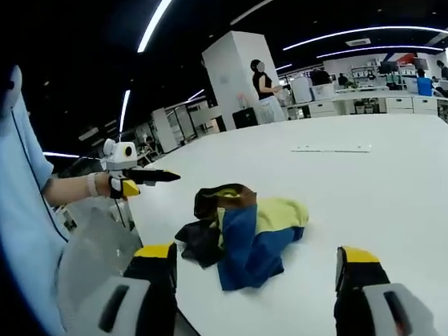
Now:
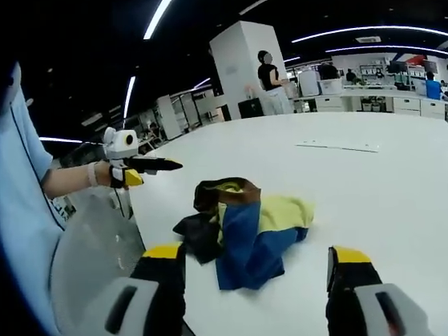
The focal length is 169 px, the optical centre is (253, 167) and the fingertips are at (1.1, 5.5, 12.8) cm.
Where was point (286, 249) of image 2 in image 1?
[284, 248]
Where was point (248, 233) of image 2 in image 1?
[246, 235]
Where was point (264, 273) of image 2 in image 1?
[263, 271]
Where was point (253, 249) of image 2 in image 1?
[251, 249]
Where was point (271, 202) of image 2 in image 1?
[267, 205]
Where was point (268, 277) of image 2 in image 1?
[267, 275]
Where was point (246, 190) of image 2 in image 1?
[242, 195]
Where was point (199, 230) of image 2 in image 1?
[200, 236]
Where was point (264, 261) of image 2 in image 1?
[262, 261]
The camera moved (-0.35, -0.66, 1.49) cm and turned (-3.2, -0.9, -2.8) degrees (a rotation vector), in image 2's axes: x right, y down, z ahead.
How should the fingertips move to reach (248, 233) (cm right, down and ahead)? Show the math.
In image 1: (246, 235)
Lens distortion: small
With the camera's turn undone = (246, 235) rotated by (3.2, 0.9, 2.8) degrees = (246, 224)
Shift in y = 224 − 233 = -9 px, too small to triangulate
Depth ≈ 19.8 cm
Right of the camera ≈ -0.7 cm
Down from the camera ≈ 8.1 cm
Offset = (right, down, depth) − fingertips = (-0.7, 8.1, 19.8) − (1.1, 5.5, 12.8) = (-1.8, 2.6, 7.0) cm
Would the fingertips close on that exact spot? no
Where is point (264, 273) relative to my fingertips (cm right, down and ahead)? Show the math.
In image 1: (263, 271)
Lens distortion: significant, but it mostly cancels in the depth
With the camera's turn undone = (263, 271) rotated by (3.2, 0.9, 2.8) degrees = (261, 259)
Shift in y = 259 − 273 = -14 px
Pixels from centre = 259 − 167 = 92 px
Depth = (focal length × move down − pixels from centre × move ahead) ÷ shift = (169 × (-0.66) − 92 × 1.49) ÷ (-14) = (-111.54 − 137.08) ÷ (-14) = -248.62 ÷ (-14) = 17.8 cm
Right of the camera ≈ 1.3 cm
Down from the camera ≈ 12.8 cm
Offset = (right, down, depth) − fingertips = (1.3, 12.8, 17.8) − (1.1, 5.5, 12.8) = (0.2, 7.3, 5.0) cm
Would the fingertips close on that exact spot? no
